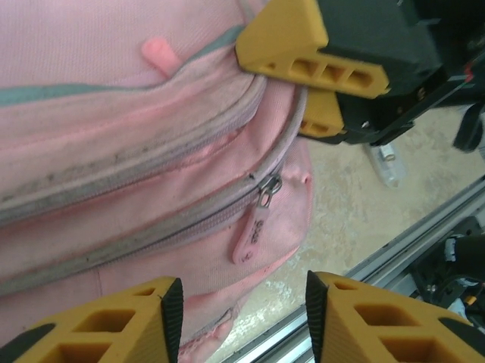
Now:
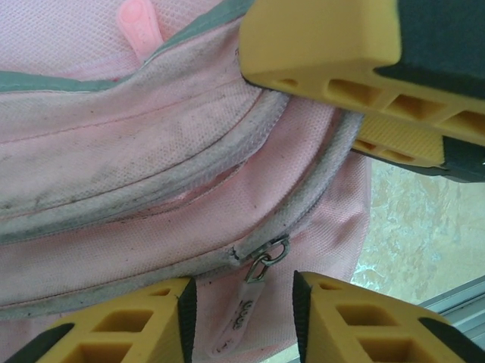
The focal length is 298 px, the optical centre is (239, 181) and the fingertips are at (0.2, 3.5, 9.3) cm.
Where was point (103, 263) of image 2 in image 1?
[154, 204]
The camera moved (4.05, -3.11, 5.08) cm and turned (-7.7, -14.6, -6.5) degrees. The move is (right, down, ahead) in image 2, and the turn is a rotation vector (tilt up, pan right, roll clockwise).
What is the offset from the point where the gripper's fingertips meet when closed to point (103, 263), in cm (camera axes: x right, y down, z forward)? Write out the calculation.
In image 1: (154, 204)
Lens distortion: small
Corrected for the turn = (154, 204) rotated by (7.7, 14.6, 6.5) degrees = (232, 158)
Disparity in x = 232 − 103 = 129 px
Pixels from centre = 232 − 239 = -7 px
Depth = (focal length × move right − pixels from centre × move ahead) / disparity = (298 × 4.05 − (-7) × 5.08) / 129 = (1206.9 − (-35.56)) / 129 = 1242.46 / 129 = 9.6 cm
Right of the camera = (x − centre x) × depth / focal length = (103 − 239) × 9.6 / 298 = -4.4 cm
Down from the camera = (y − centre y) × depth / focal length = (263 − 181) × 9.6 / 298 = 2.6 cm
From the fingertips = (right, down, depth) − fingertips = (-4.4, 2.6, 9.6) − (0.2, 3.5, 9.3) = (-4.6, -0.9, 0.3) cm
Between the fingers? maybe
